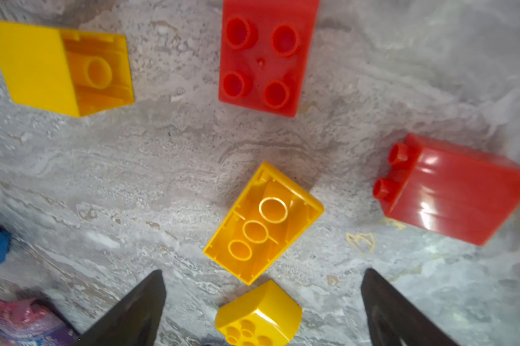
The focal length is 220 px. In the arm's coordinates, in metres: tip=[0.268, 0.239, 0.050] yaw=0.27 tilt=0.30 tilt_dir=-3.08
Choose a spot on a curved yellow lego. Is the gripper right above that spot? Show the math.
Curved yellow lego: pixel (258, 317)
Where the gripper would land: (267, 254)
Error right in the picture ≈ -0.007 m
Error up in the picture ≈ -0.057 m
Picture right, in the arm's axes = (cos(yaw), sin(yaw)) = (cos(0.27), sin(0.27)) = (0.964, 0.267)
Picture up, in the arm's axes = (-sin(yaw), cos(yaw)) = (-0.267, 0.964)
Move = error right × picture right + error up × picture up = -0.007 × (0.964, 0.267) + (-0.057) × (-0.267, 0.964) = (0.008, -0.057) m
New position = tip + move = (0.268, 0.239) + (0.008, -0.057) = (0.276, 0.182) m
Distance to move = √(0.008² + (-0.057)²) = 0.058 m
Lined up (within 0.02 m)? 0.058 ≥ 0.02, so no
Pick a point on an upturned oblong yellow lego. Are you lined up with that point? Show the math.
Upturned oblong yellow lego: pixel (263, 222)
Where the gripper would land: (267, 254)
Error right in the picture ≈ -0.002 m
Error up in the picture ≈ 0.017 m
Picture right, in the arm's axes = (cos(yaw), sin(yaw)) = (cos(0.27), sin(0.27)) = (0.964, 0.267)
Picture up, in the arm's axes = (-sin(yaw), cos(yaw)) = (-0.267, 0.964)
Move = error right × picture right + error up × picture up = -0.002 × (0.964, 0.267) + 0.017 × (-0.267, 0.964) = (-0.006, 0.016) m
New position = tip + move = (0.268, 0.239) + (-0.006, 0.016) = (0.262, 0.255) m
Distance to move = √((-0.006)² + 0.016²) = 0.017 m
Lined up (within 0.02 m)? 0.017 < 0.02, so yes
